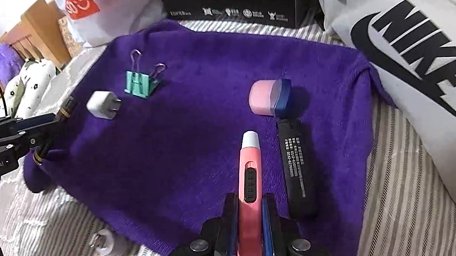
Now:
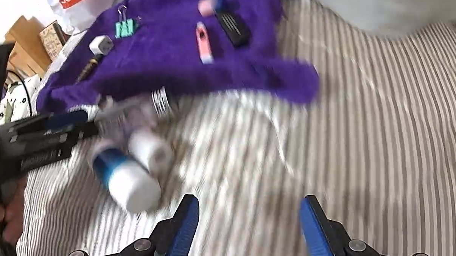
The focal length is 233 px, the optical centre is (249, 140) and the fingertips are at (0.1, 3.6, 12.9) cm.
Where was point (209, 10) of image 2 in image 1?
[266, 109]
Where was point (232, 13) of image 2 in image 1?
[299, 126]
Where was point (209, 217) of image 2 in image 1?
out of view
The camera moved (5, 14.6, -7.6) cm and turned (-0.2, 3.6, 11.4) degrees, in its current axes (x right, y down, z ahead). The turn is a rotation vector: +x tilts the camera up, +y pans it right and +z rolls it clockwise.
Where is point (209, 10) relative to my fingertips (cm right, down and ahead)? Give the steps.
Match in image 1: (266, 109)
Lens distortion: too large to triangulate
Estimated depth ≈ 27.3 cm
Right of the camera ≈ -5.4 cm
Down from the camera ≈ -17.5 cm
From the fingertips = (right, down, depth) - fingertips = (-5.4, -17.5, 27.3) - (0.1, 3.6, 12.9) = (-5.5, -21.1, 14.4) cm
If I closed now, would that point be between the fingertips? no
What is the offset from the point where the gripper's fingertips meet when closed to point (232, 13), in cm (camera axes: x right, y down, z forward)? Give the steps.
Match in image 1: (299, 126)
Lens distortion: too large to triangulate
Estimated depth ≈ 26.1 cm
Right of the camera ≈ -2.2 cm
Down from the camera ≈ -16.1 cm
From the fingertips = (right, down, depth) - fingertips = (-2.2, -16.1, 26.1) - (0.1, 3.6, 12.9) = (-2.3, -19.7, 13.2) cm
If I closed now, would that point be between the fingertips? no
